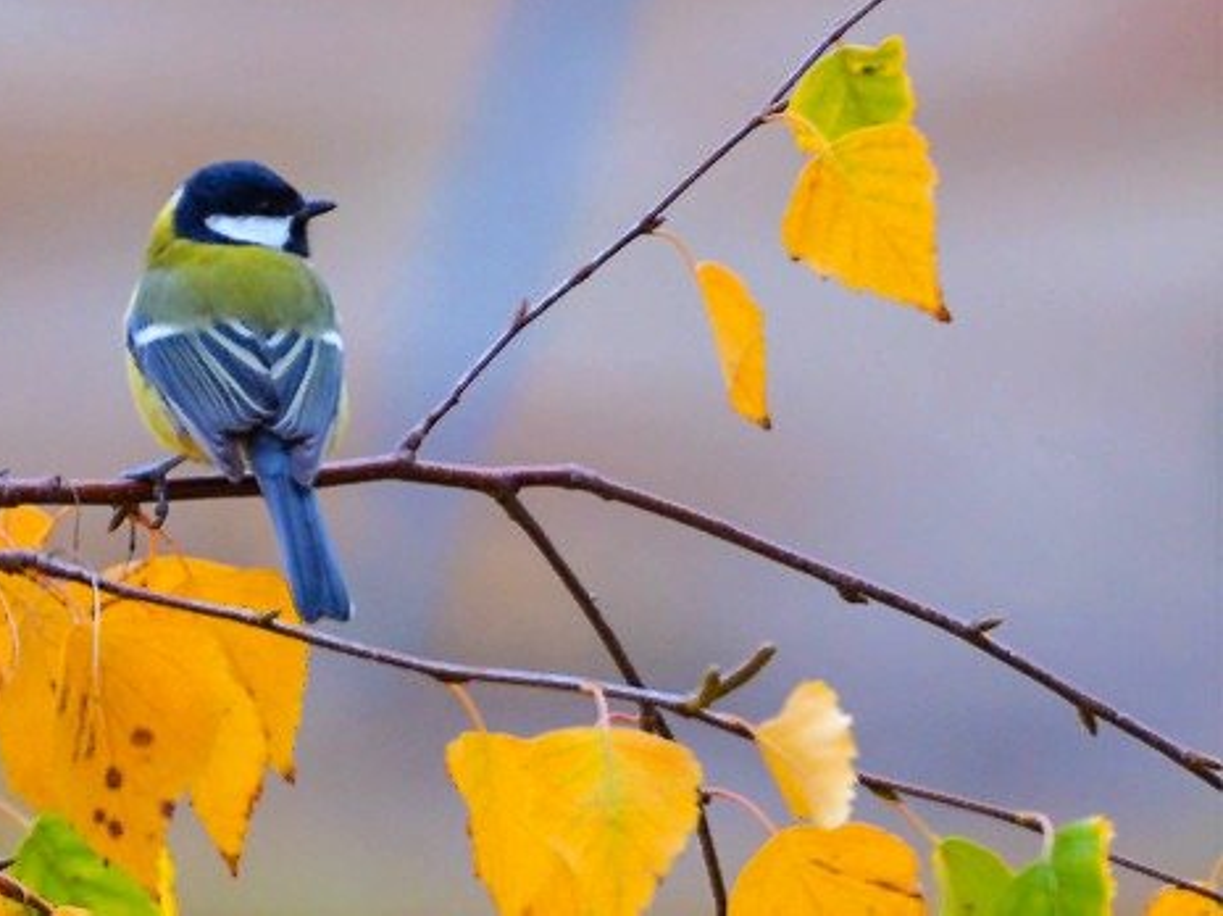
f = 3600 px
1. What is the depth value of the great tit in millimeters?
953 millimeters
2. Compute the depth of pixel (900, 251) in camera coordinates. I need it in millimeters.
584 millimeters
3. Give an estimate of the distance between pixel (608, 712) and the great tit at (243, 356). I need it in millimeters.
424 millimeters
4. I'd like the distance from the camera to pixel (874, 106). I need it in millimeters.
597 millimeters
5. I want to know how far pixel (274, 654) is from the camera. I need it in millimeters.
588 millimeters
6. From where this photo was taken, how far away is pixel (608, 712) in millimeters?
540 millimeters
